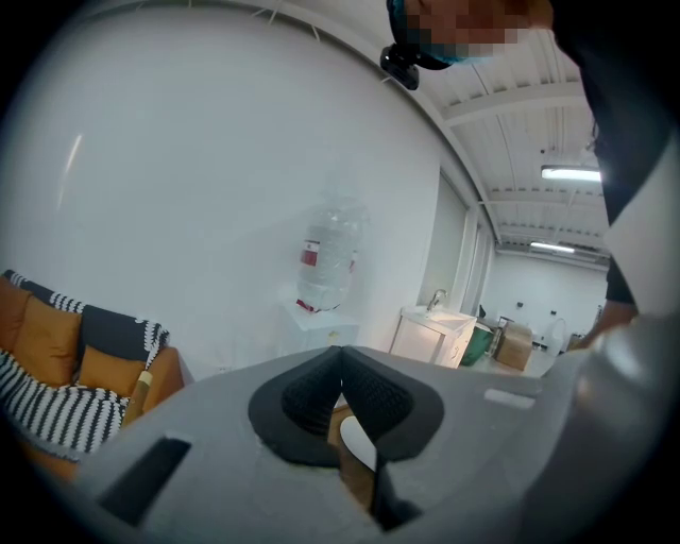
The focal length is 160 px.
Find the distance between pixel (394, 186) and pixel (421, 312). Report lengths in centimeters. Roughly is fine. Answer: They're about 118 cm apart.
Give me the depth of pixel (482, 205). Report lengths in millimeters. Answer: Depth: 2647 mm.
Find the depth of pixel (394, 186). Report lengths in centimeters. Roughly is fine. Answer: The camera is 110 cm from pixel (394, 186).
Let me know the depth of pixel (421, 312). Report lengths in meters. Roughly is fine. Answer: Maybe 1.45 m.
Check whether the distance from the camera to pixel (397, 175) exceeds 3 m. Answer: nope
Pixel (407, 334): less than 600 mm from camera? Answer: nope
